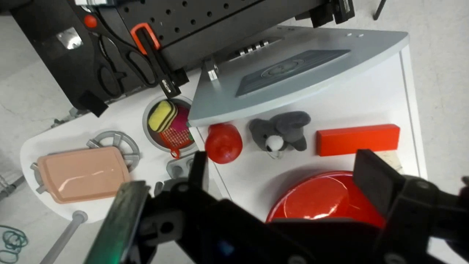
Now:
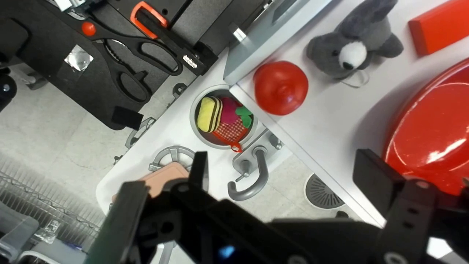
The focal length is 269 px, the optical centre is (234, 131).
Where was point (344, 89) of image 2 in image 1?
[266, 156]
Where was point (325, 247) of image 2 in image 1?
on the gripper
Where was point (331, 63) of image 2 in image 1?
[260, 141]
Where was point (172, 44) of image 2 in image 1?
[157, 67]
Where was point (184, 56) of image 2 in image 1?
[163, 80]
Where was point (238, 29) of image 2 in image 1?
[213, 71]
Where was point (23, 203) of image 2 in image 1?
out of view
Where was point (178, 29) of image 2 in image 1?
[166, 53]
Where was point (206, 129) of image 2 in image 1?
[154, 128]
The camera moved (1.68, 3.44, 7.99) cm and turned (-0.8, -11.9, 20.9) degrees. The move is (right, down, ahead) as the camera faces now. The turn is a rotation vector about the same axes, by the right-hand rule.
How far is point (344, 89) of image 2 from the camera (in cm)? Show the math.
Same point in image 1: (266, 156)
Lens distortion: small
With the camera's turn undone = (266, 156) rotated by (0.8, 11.9, -20.9) degrees = (330, 129)
Parallax in y = 129 - 89 = 40 px
Pixels from centre = 129 - 131 = -2 px
Depth = (focal length * move down - pixels from centre * move ahead) / parallax = (269 * 3.44 - (-2) * 7.99) / 40 = (925.36 - (-15.98)) / 40 = 941.34 / 40 = 23.5 cm
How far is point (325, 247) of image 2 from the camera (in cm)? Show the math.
Same point in image 1: it moves with the camera, so can't triangulate
Estimated depth: about 8.3 cm
